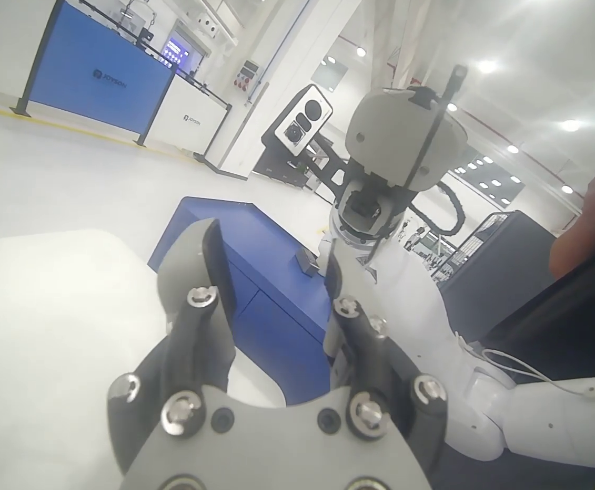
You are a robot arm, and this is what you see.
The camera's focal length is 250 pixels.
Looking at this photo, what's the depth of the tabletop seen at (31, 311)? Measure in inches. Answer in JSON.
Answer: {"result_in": 13}
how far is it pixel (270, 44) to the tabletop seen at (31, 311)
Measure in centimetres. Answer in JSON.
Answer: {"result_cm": 477}
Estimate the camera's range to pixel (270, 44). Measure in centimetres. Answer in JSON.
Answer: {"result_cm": 383}
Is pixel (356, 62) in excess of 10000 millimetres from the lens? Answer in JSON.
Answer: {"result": false}
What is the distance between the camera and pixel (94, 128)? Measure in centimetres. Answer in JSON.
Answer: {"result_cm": 284}
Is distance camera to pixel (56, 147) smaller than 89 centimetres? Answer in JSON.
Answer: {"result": false}
